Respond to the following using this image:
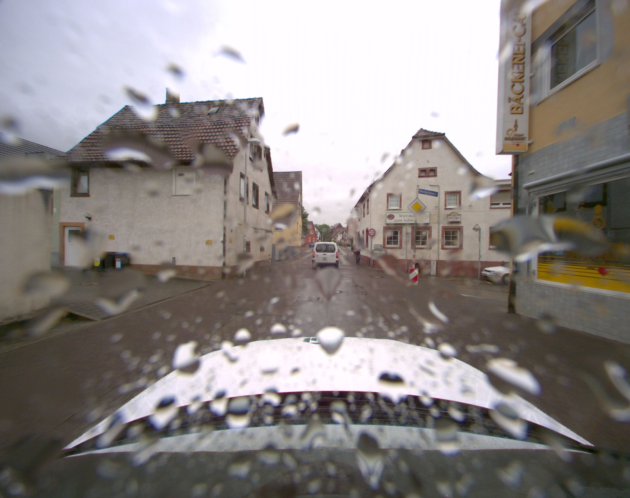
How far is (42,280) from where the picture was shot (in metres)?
4.39

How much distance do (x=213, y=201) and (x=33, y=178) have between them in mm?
6115

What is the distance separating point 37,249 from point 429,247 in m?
18.1

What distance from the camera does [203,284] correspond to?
9166 millimetres

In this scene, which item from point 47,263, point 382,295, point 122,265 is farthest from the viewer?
point 122,265

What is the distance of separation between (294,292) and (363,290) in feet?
7.64

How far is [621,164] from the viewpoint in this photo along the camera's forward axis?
12.6 feet

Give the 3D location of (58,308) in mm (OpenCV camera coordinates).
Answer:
(-5097, 1178, 4605)

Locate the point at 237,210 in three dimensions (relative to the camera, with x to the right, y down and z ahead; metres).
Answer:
(-3.84, -1.72, 11.08)

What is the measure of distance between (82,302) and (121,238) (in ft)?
22.7

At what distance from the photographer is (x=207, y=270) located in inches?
394

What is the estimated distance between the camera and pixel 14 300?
3996mm

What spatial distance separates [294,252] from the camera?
26.3 metres

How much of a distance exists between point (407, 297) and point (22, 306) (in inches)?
334

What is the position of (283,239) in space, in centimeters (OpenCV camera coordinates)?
(-398, -94, 2623)

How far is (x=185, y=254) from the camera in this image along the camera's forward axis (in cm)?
1046

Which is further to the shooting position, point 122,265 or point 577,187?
point 122,265

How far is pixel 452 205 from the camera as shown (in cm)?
1665

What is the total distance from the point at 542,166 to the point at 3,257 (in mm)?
10553

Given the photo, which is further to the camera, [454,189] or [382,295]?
[454,189]

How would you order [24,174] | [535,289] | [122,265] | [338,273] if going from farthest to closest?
1. [338,273]
2. [122,265]
3. [535,289]
4. [24,174]

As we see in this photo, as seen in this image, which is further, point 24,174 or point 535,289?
point 535,289

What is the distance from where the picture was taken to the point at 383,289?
24.3ft
